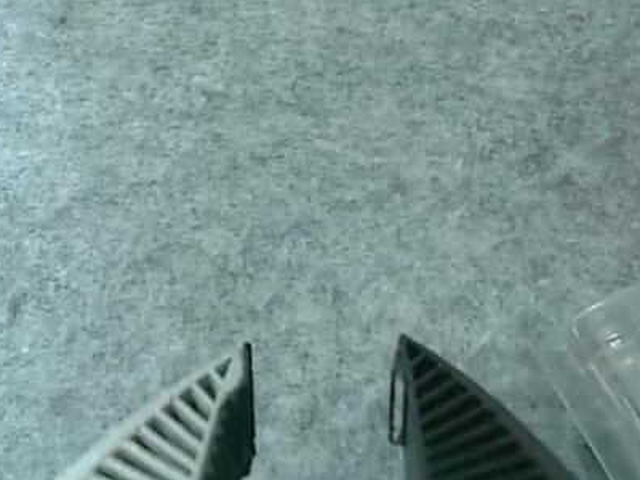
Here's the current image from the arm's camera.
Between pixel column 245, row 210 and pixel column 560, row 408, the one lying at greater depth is pixel column 245, row 210.
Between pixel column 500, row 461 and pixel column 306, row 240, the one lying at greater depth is pixel column 306, row 240.
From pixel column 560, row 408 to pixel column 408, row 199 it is 8 centimeters.
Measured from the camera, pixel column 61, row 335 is 21 centimeters away.
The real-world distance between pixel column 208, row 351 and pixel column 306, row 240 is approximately 4 centimeters.
